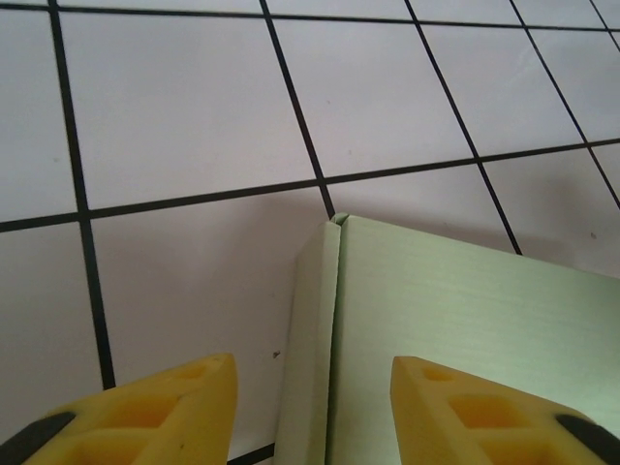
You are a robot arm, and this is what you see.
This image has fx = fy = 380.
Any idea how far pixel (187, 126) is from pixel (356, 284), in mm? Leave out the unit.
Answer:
105
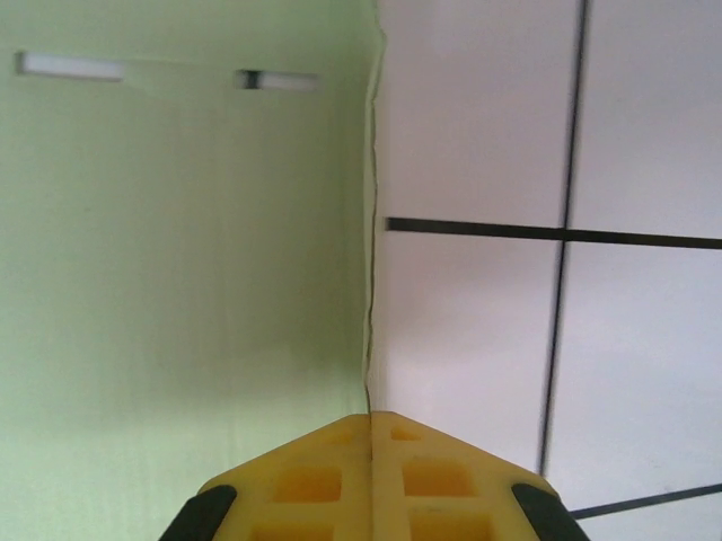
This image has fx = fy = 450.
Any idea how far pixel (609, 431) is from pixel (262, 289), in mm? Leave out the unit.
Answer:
135
